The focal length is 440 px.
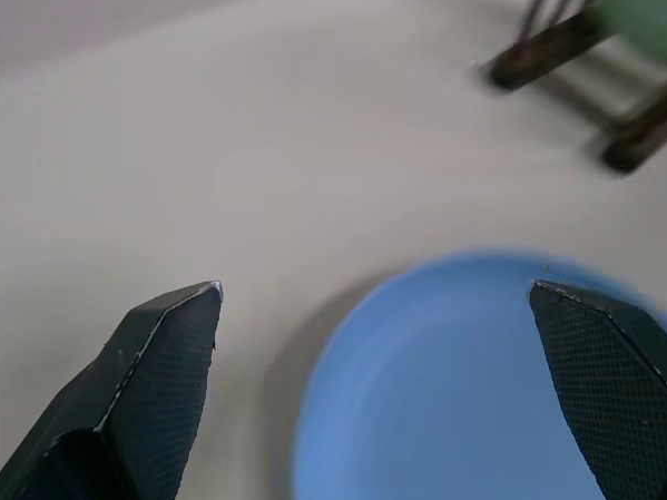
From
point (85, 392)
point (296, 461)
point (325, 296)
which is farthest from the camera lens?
point (325, 296)

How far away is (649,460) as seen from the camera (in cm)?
6.4

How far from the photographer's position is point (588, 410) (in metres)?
0.079

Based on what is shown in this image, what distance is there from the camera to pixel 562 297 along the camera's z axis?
0.088 meters

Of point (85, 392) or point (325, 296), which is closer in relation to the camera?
point (85, 392)

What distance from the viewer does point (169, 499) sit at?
2.78 inches

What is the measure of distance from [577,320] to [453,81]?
0.301 meters

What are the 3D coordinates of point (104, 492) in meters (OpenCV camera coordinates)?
(-0.032, 0.034, 0.060)

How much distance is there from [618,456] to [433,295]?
143 mm

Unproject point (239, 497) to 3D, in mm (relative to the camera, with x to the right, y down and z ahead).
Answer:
(-35, 92, 161)

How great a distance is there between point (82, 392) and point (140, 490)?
0.017 m

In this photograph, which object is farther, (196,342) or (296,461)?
(296,461)

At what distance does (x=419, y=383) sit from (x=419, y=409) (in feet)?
0.037

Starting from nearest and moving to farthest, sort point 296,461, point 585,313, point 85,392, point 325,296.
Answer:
point 85,392
point 585,313
point 296,461
point 325,296

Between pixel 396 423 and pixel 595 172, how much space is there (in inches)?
8.75

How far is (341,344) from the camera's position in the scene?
0.190m

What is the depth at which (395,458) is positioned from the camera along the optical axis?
0.172 metres

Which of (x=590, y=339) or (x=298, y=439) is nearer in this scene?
(x=590, y=339)

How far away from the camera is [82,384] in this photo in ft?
0.201

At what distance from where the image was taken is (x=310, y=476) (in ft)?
0.521

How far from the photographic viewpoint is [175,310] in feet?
0.251

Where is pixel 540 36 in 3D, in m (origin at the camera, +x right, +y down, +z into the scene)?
(0.164, -0.170, 0.349)

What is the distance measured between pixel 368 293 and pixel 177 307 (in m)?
0.151
